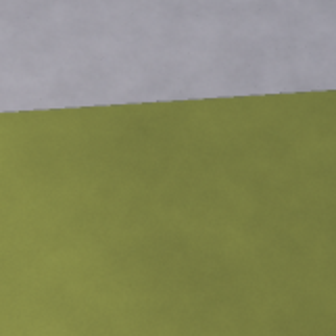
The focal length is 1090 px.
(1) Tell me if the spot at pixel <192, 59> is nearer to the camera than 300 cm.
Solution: Yes.
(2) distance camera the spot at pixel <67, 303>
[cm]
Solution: Approx. 40.5 cm.
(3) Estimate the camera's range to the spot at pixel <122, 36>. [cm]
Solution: Approx. 174.1 cm.
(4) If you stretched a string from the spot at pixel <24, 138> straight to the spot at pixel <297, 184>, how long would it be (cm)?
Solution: Approx. 11.2 cm.
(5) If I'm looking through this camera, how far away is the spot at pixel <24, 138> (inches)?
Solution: Approx. 17.5 in.
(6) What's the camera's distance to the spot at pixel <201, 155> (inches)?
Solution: Approx. 17.7 in.
